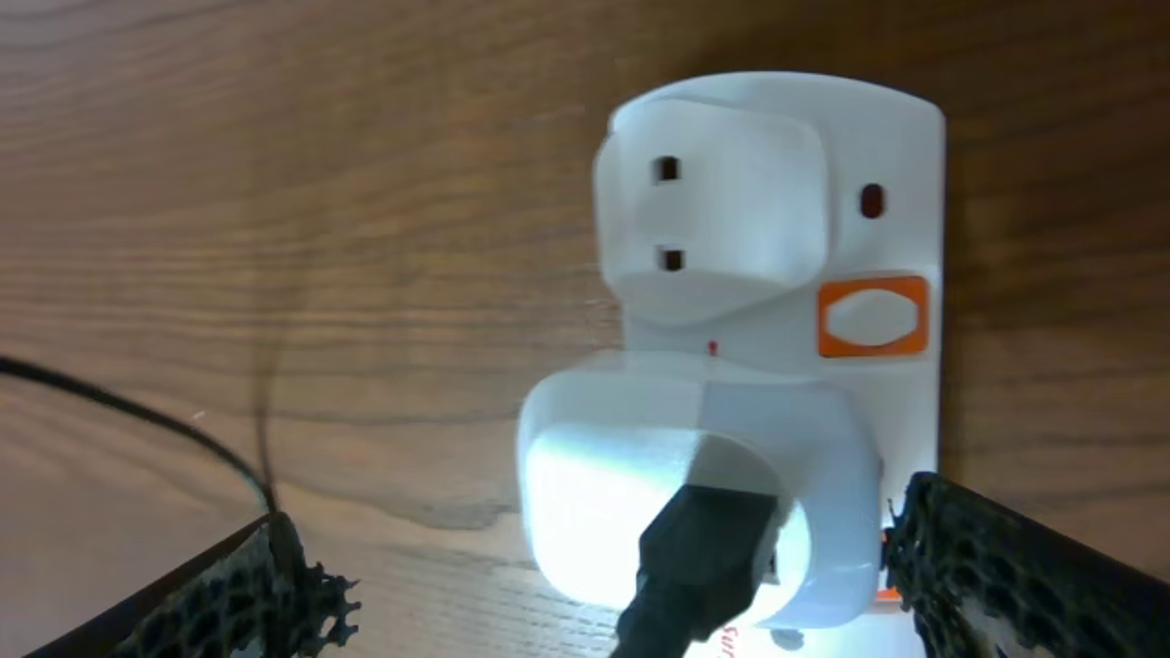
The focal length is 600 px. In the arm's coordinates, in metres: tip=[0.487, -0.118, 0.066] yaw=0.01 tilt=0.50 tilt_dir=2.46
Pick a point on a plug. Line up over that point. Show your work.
Plug: at (708, 538)
Spot straight below the gripper: (625, 491)
Offset right in the image ≈ 0.020 m
Offset up in the image ≈ 0.005 m (measured in the arm's xy plane; from this camera angle, the point appears below the landing spot)
Image right, in the arm's axes = (cos(yaw), sin(yaw)) = (cos(0.01), sin(0.01)) = (1.000, 0.010)
Image up, in the arm's axes = (-sin(yaw), cos(yaw)) = (-0.010, 1.000)
Move = offset right × image right + offset up × image up = 0.020 × (1.000, 0.010) + 0.005 × (-0.010, 1.000) = (0.020, 0.005) m
Goal = tip + move = (0.487, -0.118) + (0.020, 0.005) = (0.507, -0.113) m
Distance to move = √(0.020² + 0.005²) = 0.021 m
Lined up already (within 0.02 m)? 0.021 ≥ 0.02, so no
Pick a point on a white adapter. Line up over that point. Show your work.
White adapter: at (770, 170)
Spot straight below the gripper: (625, 491)
Offset right in the image ≈ 0.023 m
Offset up in the image ≈ 0.063 m
Image right, in the arm's axes = (cos(yaw), sin(yaw)) = (cos(0.01), sin(0.01)) = (1.000, 0.010)
Image up, in the arm's axes = (-sin(yaw), cos(yaw)) = (-0.010, 1.000)
Move = offset right × image right + offset up × image up = 0.023 × (1.000, 0.010) + 0.063 × (-0.010, 1.000) = (0.022, 0.063) m
Goal = tip + move = (0.487, -0.118) + (0.022, 0.063) = (0.509, -0.055) m
Distance to move = √(0.022² + 0.063²) = 0.067 m
Lined up already (within 0.02 m)? 0.067 ≥ 0.02, so no
